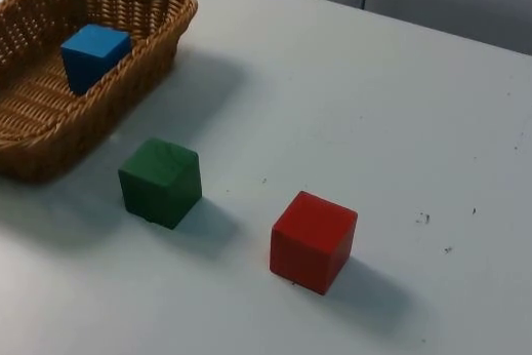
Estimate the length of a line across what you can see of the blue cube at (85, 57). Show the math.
Real size ≈ 6.5 cm
Edges: (67, 74), (116, 30)
Apparent size = √((116 − 67)² + (74 − 30)²) = 66 px
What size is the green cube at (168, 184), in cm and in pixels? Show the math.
Real size ≈ 7.6 cm
Edges: (122, 165), (199, 198)
Apparent size = √((199 − 122)² + (198 − 165)²) = 84 px
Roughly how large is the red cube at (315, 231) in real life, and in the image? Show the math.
Real size ≈ 6.7 cm
Edges: (294, 281), (328, 201)
Apparent size = √((328 − 294)² + (281 − 201)²) = 87 px
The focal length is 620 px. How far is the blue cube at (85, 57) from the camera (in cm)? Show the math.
Depth = focal length × real size / apparent size = 620 × 6.5 / 66 = 61.1 cm
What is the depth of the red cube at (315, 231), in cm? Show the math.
Depth = focal length × real size / apparent size = 620 × 6.7 / 87 = 47.7 cm
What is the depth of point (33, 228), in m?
0.541
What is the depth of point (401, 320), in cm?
46.6
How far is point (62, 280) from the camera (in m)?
0.502
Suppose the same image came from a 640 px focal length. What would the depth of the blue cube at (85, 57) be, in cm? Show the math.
Depth = focal length × real size / apparent size = 640 × 6.5 / 66 = 63.0 cm
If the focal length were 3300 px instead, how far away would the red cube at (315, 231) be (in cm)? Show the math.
Depth = focal length × real size / apparent size = 3300 × 6.7 / 87 = 254.1 cm
